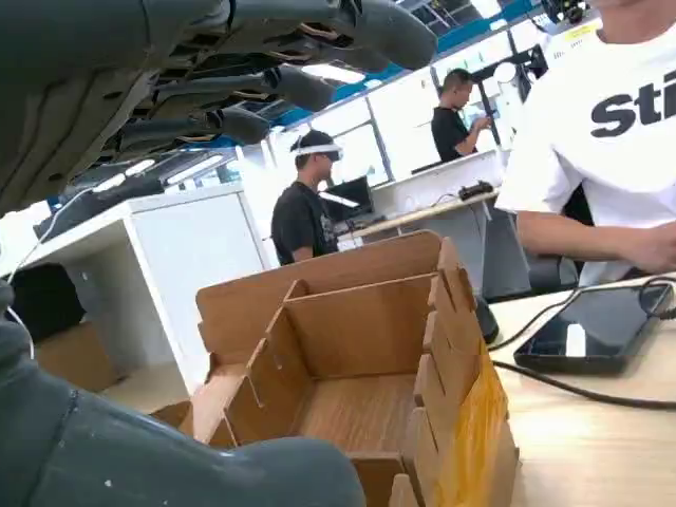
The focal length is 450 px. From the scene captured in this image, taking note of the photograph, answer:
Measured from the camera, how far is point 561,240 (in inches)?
27.56

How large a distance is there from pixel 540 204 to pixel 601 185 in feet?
0.30

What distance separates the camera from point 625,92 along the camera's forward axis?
663 mm

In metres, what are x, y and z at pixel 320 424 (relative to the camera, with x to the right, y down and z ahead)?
(-0.009, 0.083, 0.219)

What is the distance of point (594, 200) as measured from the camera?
718 mm

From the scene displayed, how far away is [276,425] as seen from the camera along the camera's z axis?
0.712ft

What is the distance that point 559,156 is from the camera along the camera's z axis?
73.1 centimetres

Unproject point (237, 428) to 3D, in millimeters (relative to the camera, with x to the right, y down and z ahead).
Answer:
(-45, 77, 197)

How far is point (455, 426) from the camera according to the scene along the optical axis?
16.7cm

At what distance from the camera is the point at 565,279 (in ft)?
2.39

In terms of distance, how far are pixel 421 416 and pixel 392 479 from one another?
0.02 meters

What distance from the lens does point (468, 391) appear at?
188 millimetres

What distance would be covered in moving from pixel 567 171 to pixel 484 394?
2.088 feet

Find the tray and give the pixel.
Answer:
(348, 370)
